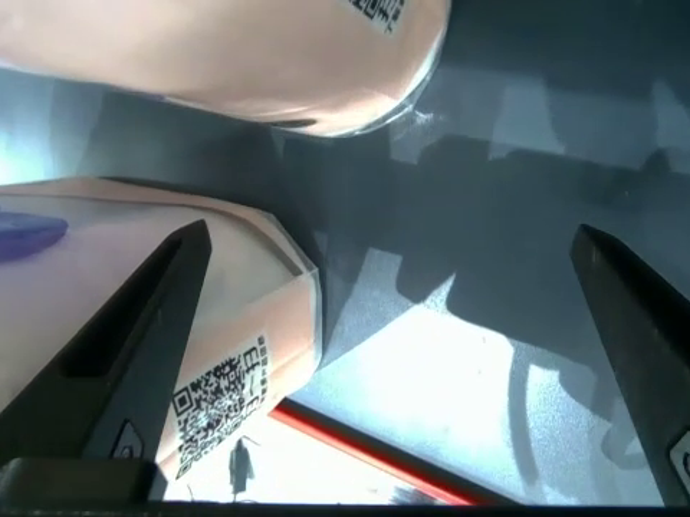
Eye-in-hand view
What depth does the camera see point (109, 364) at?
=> Around 8.6 centimeters.
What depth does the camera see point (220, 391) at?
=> Around 13.6 centimeters.
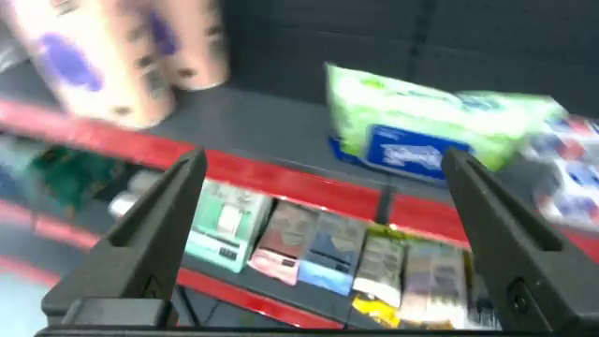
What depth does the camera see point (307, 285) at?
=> Around 67.6 centimeters.
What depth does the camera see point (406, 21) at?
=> Around 48.4 centimeters.
